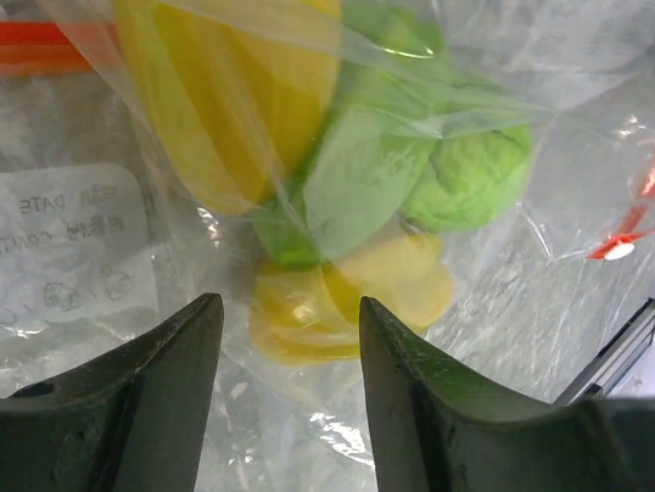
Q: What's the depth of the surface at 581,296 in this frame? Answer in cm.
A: 47.5 centimetres
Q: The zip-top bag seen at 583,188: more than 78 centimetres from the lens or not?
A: No
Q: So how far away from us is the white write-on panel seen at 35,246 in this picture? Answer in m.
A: 0.142 metres
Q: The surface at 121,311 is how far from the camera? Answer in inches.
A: 6.5 inches
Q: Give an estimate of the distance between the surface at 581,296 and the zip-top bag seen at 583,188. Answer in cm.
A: 12.8 centimetres
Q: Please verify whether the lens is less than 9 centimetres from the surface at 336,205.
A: No
